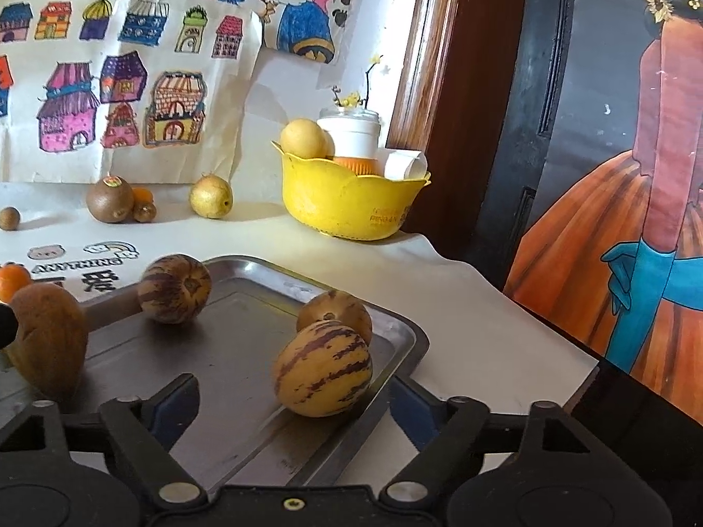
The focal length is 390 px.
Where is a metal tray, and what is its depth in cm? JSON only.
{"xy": [242, 438], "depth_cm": 18.6}
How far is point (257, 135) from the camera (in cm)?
53.1
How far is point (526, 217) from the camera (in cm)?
61.0
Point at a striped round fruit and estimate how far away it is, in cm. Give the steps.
Position in the image: (322, 370)
Edges: (288, 409), (358, 334)
Size in the image = √((358 - 288)² + (409 - 334)²) = 103 px
True size ≈ 5.2 cm
Distance from the camera = focal length · true size / size in the image = 390 · 5.2 / 103 = 19.7 cm
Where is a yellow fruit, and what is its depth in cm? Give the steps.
Position in the image: (302, 138)
Edges: (282, 131), (328, 146)
Size in the image = √((328 - 282)² + (146 - 131)²) = 48 px
True size ≈ 5.7 cm
Distance from the camera = focal length · true size / size in the image = 390 · 5.7 / 48 = 46.3 cm
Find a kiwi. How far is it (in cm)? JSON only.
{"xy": [109, 200], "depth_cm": 39.3}
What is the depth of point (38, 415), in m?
0.073
